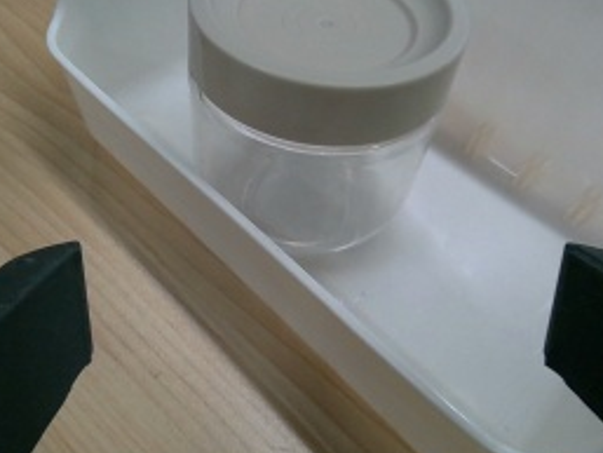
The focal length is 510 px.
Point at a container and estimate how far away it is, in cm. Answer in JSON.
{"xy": [329, 31], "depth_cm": 14.4}
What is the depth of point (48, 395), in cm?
7.9
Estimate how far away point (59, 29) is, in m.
0.20
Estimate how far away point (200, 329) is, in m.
0.18
